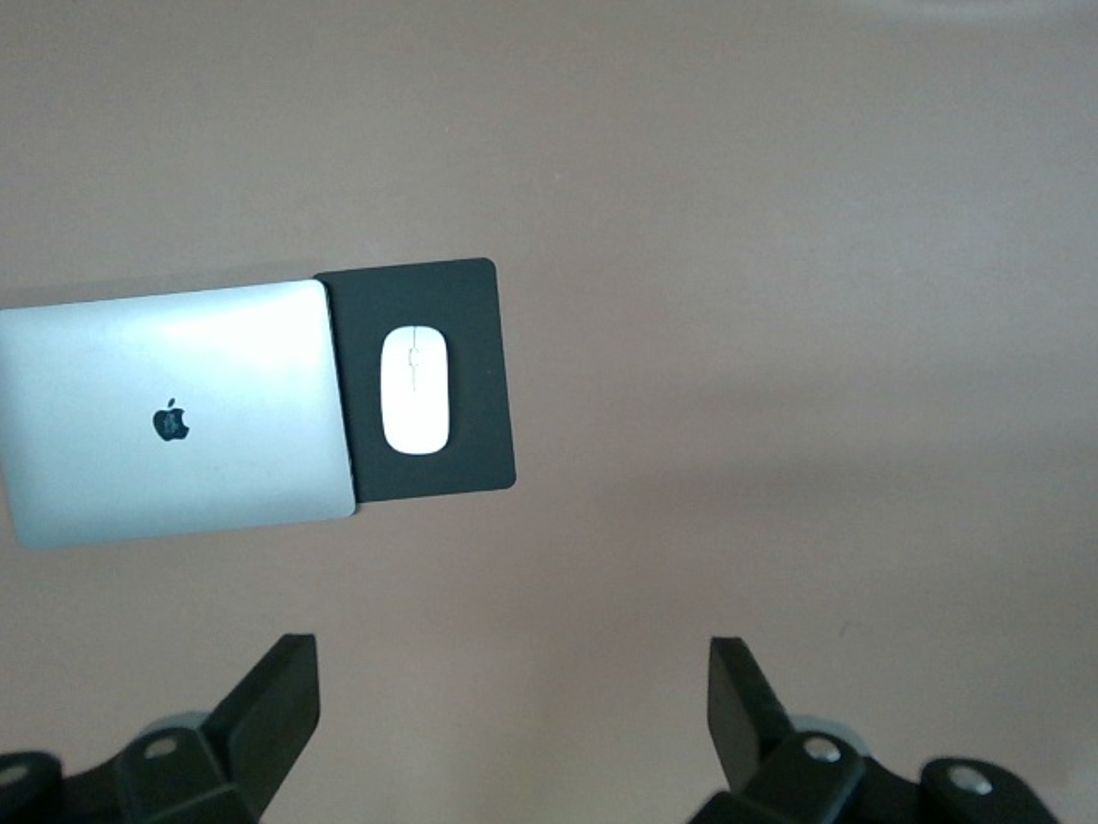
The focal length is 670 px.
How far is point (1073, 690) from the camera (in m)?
0.67
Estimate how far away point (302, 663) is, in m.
0.14
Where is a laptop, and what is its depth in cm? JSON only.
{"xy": [165, 412], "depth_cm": 57.6}
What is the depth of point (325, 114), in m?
0.56
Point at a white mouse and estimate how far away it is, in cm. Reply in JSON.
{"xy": [414, 352], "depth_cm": 57.7}
